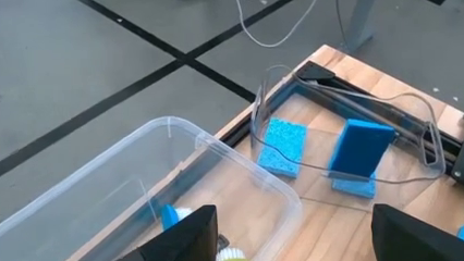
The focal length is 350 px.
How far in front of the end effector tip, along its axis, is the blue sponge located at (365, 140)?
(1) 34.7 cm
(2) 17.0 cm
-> (1)
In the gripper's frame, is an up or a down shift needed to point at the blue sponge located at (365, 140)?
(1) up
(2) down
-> (2)
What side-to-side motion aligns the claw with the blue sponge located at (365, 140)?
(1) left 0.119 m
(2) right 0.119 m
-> (2)
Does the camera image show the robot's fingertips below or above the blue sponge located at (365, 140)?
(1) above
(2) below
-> (2)
